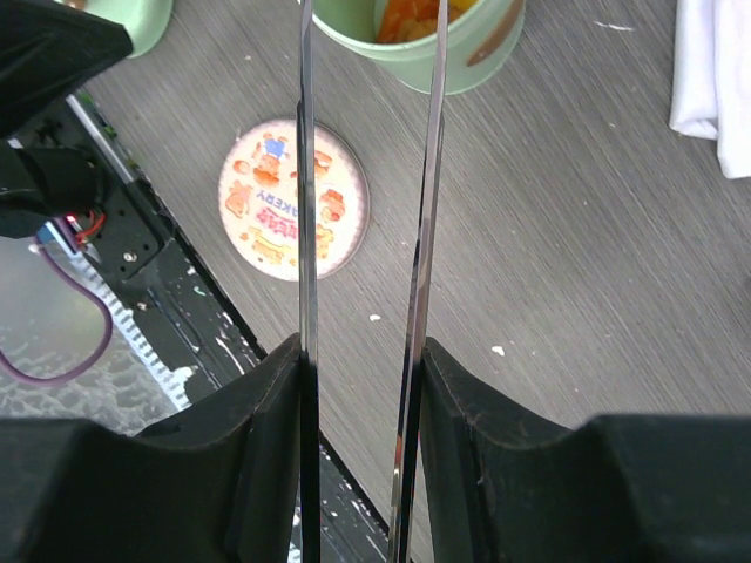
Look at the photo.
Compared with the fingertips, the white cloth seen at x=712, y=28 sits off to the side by 205 mm right.
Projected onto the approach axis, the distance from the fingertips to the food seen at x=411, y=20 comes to 271 mm.
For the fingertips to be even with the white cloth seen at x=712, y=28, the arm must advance 208 mm.
